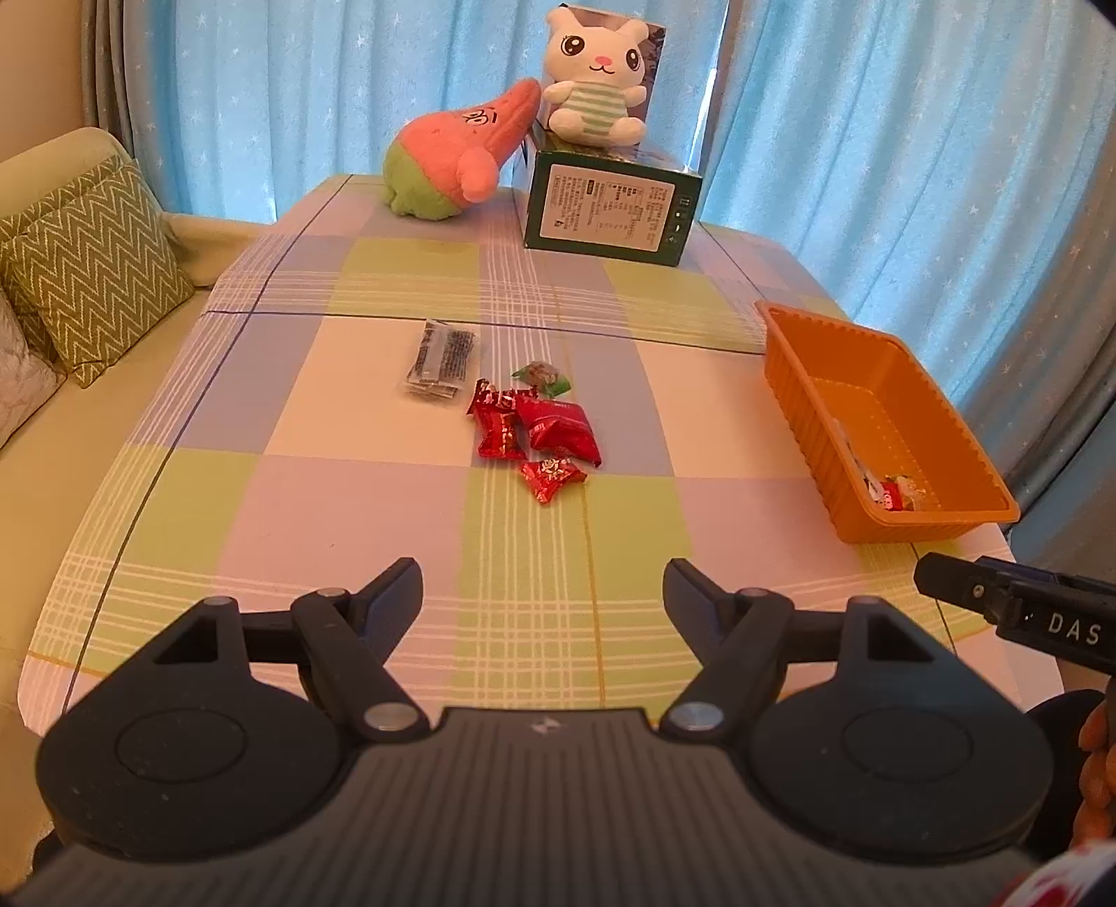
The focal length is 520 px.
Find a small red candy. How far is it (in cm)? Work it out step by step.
Position in the image: (552, 480)
Edges: (528, 488), (569, 462)
Apparent size = sqrt((569 - 528)^2 + (488 - 462)^2) = 49 px
Physical size ≈ 3.2 cm
Depth = focal length * physical size / apparent size = 520 * 3.2 / 49 = 34.0 cm
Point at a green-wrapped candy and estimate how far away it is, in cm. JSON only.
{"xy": [541, 377], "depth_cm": 40.5}
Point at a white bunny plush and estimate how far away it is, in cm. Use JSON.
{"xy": [593, 84], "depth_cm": 49.4}
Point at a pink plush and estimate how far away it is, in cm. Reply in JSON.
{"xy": [454, 158], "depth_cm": 56.0}
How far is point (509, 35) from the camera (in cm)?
71.9
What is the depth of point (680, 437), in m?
0.41
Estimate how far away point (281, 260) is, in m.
0.50
